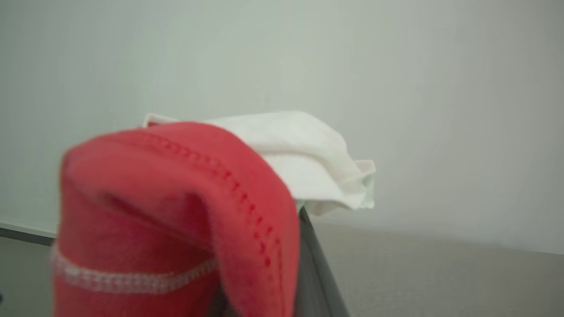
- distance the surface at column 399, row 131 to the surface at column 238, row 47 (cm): 45.5
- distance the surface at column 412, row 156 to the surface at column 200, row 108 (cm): 57.9
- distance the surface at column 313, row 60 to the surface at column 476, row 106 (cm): 44.4
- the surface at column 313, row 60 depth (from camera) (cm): 49.9
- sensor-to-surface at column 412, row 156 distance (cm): 57.8
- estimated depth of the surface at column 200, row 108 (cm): 53.9
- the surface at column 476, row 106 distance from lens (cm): 53.0
